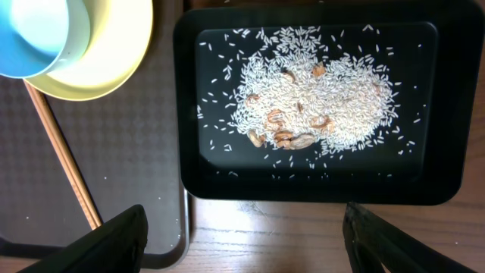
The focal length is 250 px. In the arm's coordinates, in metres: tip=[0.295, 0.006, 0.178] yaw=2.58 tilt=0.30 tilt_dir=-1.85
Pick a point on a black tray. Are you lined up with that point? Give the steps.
Black tray: at (190, 114)
Spot straight below the gripper: (255, 143)
Offset right in the image: about -0.072 m
Offset up in the image: about 0.032 m
Image right, in the arm's axes = (cos(yaw), sin(yaw)) = (cos(2.58), sin(2.58)) = (-0.846, 0.533)
Image up, in the arm's axes = (-sin(yaw), cos(yaw)) = (-0.533, -0.846)
Move = offset right * image right + offset up * image up = -0.072 * (-0.846, 0.533) + 0.032 * (-0.533, -0.846) = (0.044, -0.065) m
New position = tip + move = (0.295, 0.006) + (0.044, -0.065) = (0.339, -0.059) m
Distance to move = sqrt(0.044^2 + (-0.065)^2) = 0.078 m
Lined up (within 0.02 m)? 0.078 >= 0.02, so no
